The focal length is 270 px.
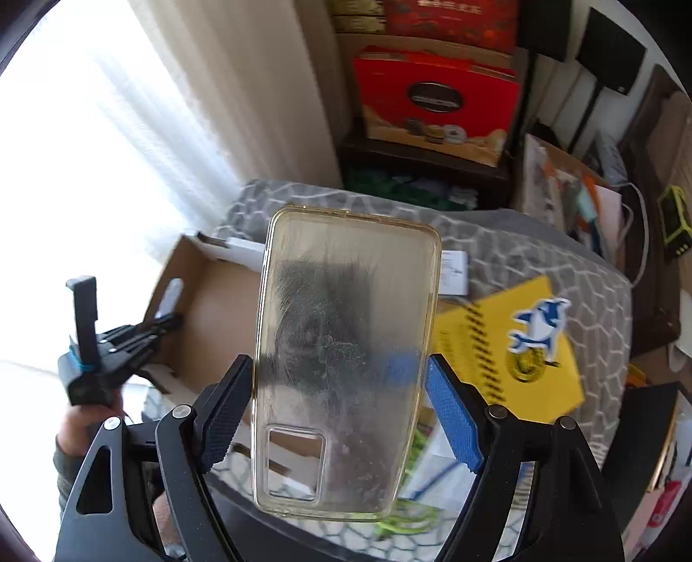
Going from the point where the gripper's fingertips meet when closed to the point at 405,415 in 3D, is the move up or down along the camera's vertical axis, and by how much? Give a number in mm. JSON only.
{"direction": "down", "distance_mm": 21}

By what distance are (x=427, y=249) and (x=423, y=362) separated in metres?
0.050

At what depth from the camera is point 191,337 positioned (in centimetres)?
29.1

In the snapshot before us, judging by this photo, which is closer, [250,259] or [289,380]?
[289,380]

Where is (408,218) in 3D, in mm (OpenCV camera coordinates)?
(80, -79, 295)

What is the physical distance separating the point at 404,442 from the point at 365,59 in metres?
0.579

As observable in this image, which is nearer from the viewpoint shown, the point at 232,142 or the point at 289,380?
the point at 289,380

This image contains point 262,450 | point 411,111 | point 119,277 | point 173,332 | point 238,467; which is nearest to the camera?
point 262,450

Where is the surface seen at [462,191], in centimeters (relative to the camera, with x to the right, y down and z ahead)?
(35.2, -27.4, 66.9)

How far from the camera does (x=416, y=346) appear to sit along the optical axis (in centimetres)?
11.0

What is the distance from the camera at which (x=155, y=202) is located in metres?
0.363

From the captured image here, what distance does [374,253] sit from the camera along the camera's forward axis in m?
0.112

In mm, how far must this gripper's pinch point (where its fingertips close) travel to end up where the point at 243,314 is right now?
193

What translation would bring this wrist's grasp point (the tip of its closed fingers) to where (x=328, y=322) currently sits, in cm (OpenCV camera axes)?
(-0.6, -2.2, -1.9)

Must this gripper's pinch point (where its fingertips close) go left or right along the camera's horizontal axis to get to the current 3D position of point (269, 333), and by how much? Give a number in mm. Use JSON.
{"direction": "left", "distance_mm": 31}

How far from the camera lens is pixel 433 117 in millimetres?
466

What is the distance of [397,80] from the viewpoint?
403mm

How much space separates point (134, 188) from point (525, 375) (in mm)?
563

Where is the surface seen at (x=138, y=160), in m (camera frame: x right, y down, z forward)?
(-0.315, -0.198, 0.292)

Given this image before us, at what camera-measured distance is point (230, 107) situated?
285 mm

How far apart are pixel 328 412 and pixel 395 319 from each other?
5.0cm

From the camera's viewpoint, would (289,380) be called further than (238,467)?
No

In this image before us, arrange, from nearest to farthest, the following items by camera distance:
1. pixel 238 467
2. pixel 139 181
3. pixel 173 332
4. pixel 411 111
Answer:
pixel 238 467 < pixel 173 332 < pixel 139 181 < pixel 411 111

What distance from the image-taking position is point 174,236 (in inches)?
17.10

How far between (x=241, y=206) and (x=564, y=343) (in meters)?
0.420

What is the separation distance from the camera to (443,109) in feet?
1.420

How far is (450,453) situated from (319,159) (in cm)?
58.7
